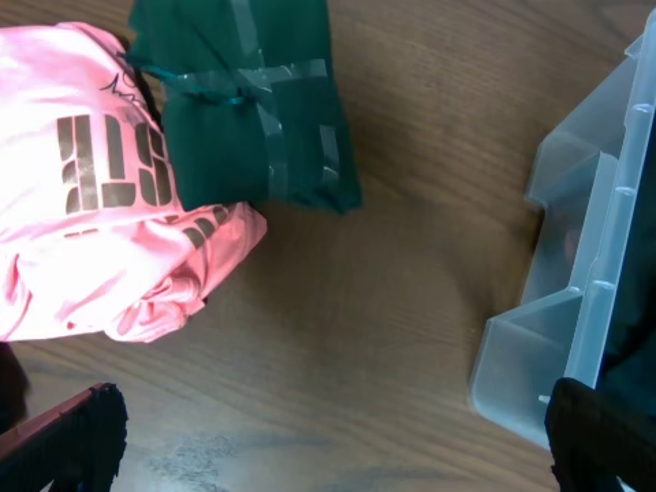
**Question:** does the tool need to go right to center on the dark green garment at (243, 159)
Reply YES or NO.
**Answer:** NO

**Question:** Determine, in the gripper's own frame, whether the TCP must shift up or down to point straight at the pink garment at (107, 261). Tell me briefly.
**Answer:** It's down in the gripper's frame.

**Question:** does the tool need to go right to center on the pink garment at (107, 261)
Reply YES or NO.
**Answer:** NO

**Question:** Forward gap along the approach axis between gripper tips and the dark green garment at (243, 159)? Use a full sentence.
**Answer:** In the gripper's forward direction, the gap from the tips to the dark green garment at (243, 159) measures 0.202 m.

